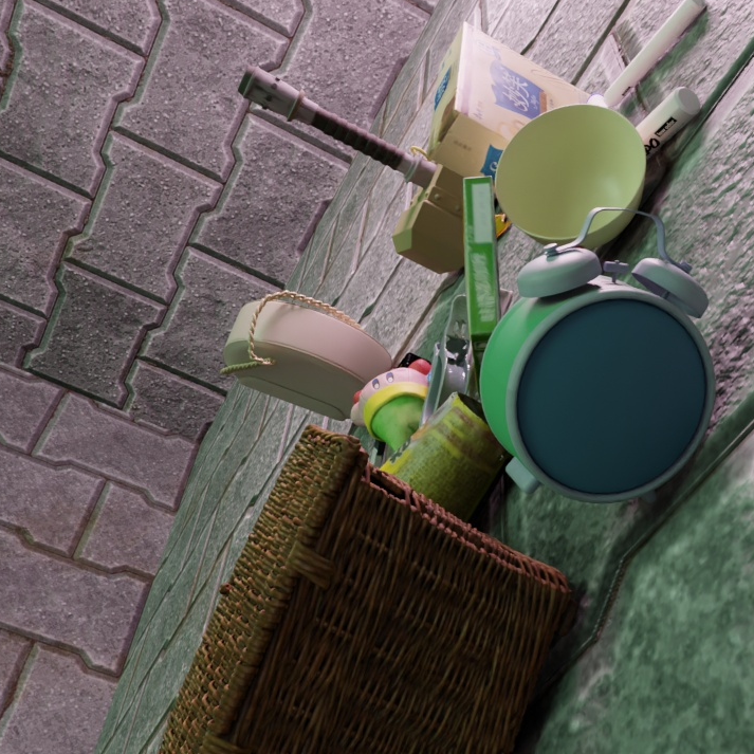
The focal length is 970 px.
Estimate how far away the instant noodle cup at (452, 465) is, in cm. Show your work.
Edge pixels: (470, 400), (411, 487)
Real size ≈ 8.5 cm
Size in pixels = √((470 - 411)² + (487 - 400)²) = 105 px
Depth = focal length × real size / size in pixels = 970 × 8.5 / 105 = 78.5 cm
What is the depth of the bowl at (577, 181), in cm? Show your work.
Edge pixels: (494, 176), (644, 176)
Real size ≈ 12.0 cm
Size in pixels = 644 - 494 = 150 px
Depth = focal length × real size / size in pixels = 970 × 12.0 / 150 = 77.6 cm
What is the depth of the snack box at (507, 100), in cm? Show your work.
Edge pixels: (460, 28), (586, 102)
Real size ≈ 13.7 cm
Size in pixels = √((586 - 460)² + (102 - 28)²) = 146 px
Depth = focal length × real size / size in pixels = 970 × 13.7 / 146 = 91.0 cm
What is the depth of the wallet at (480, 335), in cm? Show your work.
Edge pixels: (480, 278), (480, 399)
Real size ≈ 11.6 cm
Size in pixels = 399 - 278 = 121 px
Depth = focal length × real size / size in pixels = 970 × 11.6 / 121 = 93.0 cm
